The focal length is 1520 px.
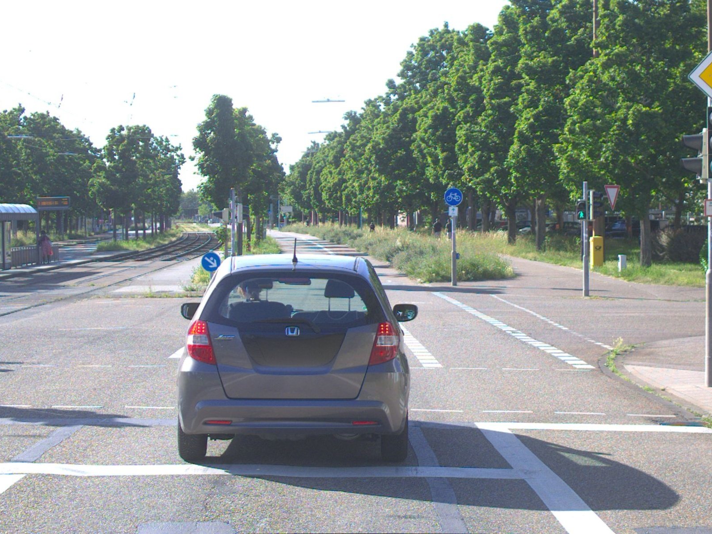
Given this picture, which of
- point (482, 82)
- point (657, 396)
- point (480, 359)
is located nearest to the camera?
point (657, 396)

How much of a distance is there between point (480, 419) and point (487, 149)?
62.3 m

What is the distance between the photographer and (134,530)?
8478 millimetres

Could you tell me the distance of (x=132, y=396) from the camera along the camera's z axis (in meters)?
16.0

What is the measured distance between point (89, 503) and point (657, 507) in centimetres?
348

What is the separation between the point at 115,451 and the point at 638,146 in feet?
134

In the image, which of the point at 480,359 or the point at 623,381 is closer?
the point at 623,381

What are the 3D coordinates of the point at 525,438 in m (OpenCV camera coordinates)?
(1.42, 1.43, 12.79)

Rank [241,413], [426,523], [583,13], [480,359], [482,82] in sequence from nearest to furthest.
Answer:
[426,523] → [241,413] → [480,359] → [583,13] → [482,82]

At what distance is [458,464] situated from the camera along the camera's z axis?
1118 cm

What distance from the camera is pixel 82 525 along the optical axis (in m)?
8.65

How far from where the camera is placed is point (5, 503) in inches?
365

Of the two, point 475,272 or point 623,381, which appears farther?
point 475,272

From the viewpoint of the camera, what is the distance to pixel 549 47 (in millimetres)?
65311

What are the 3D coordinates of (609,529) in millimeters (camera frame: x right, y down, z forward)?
(1435, 1478, 8634)

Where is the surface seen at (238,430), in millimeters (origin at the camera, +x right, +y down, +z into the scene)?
(-781, 1077, 10151)

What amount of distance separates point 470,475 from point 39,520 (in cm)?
328

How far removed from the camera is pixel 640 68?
52187 mm

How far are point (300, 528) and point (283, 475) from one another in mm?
2003

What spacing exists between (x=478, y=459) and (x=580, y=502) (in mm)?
1960

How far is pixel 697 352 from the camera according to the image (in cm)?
2279

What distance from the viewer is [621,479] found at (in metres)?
10.6

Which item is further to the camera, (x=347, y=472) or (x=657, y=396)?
(x=657, y=396)
